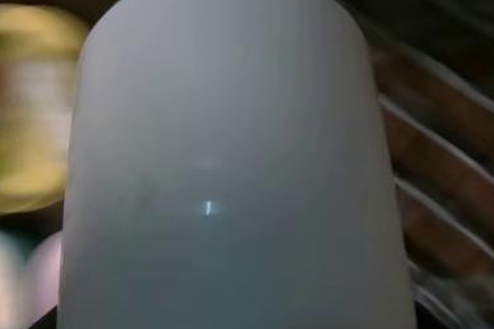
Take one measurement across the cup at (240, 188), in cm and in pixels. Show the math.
Actual size ≈ 5.9 cm
Opposite edges: (68, 188), (393, 188)
Size in pixels = 393 - 68 = 325 px
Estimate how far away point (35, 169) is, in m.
0.381
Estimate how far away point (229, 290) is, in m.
0.059
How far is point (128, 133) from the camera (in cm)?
6.9
